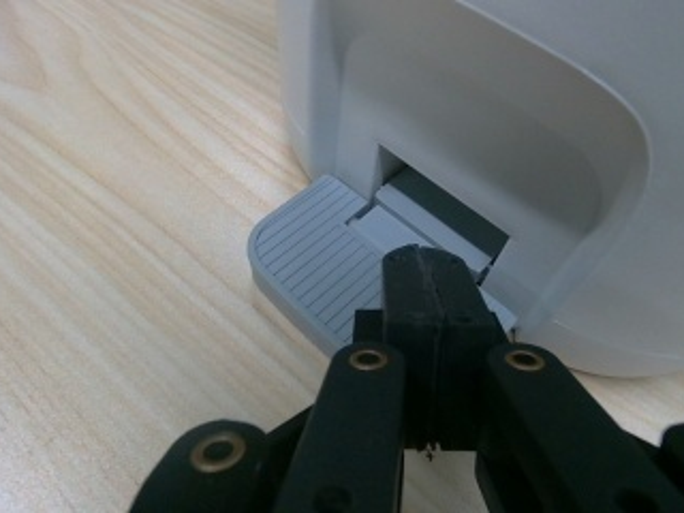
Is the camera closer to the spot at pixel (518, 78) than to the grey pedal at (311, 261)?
yes
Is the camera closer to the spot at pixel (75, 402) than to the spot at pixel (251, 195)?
yes
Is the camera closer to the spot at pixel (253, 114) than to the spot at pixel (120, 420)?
no
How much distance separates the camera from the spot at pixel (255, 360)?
approx. 11.6 cm
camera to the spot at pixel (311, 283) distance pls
approx. 11.7 cm
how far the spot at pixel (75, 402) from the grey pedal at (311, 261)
approx. 6.1 cm
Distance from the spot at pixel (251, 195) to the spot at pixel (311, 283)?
approx. 4.6 cm
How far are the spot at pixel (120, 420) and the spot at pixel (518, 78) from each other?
approx. 10.6 cm
